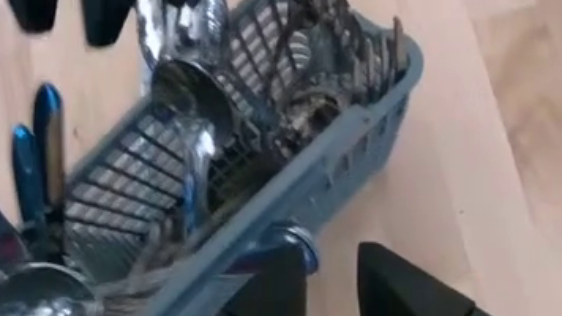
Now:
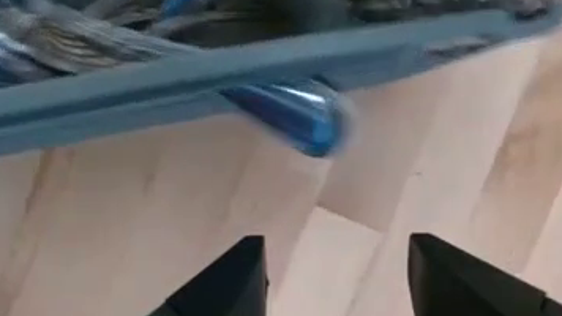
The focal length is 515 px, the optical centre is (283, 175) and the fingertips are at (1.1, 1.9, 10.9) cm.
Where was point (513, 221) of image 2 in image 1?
out of view
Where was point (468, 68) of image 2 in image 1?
[437, 109]
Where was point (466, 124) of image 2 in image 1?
[469, 148]
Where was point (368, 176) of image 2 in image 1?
[427, 240]
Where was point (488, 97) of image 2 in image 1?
[469, 118]
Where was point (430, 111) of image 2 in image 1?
[435, 160]
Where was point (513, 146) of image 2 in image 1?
[520, 136]
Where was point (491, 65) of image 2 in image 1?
[453, 94]
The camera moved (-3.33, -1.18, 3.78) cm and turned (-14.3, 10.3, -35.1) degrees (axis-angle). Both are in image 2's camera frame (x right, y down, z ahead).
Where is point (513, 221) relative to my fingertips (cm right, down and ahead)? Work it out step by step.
Same point in image 1: out of view, so can't triangulate
Depth by eye ≈ 31.9 cm
Right of the camera ≈ 14.4 cm
Down from the camera ≈ 2.9 cm
From the fingertips = (right, down, depth) − fingertips = (14.4, 2.9, 31.9) − (1.1, 1.9, 10.9) = (13.3, 1.0, 21.0) cm
If I closed now, would that point be between the fingertips? no
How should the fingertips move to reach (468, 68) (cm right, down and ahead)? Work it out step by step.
Same point in image 1: (437, 109)
Lens distortion: small
Without the rotation = (437, 109) rotated by (14.3, -10.3, 35.1) degrees = (398, 61)
Disparity in x = 398 − 468 = -70 px
Pixels from centre = 398 − 283 = 115 px
Depth = (focal length × move right − pixels from centre × move ahead) / disparity = (515 × (-3.33) − 115 × 3.78) / (-70) = (-1714.95 − 434.7) / (-70) = -2149.65 / (-70) = 30.7 cm
Right of the camera = (x − centre x) × depth / focal length = (468 − 283) × 30.7 / 515 = 11.0 cm
Down from the camera = (y − centre y) × depth / focal length = (68 − 175) × 30.7 / 515 = -6.4 cm
From the fingertips = (right, down, depth) − fingertips = (11.0, -6.4, 30.7) − (1.1, 1.9, 10.9) = (9.9, -8.3, 19.8) cm
If I closed now, would that point be between the fingertips? no
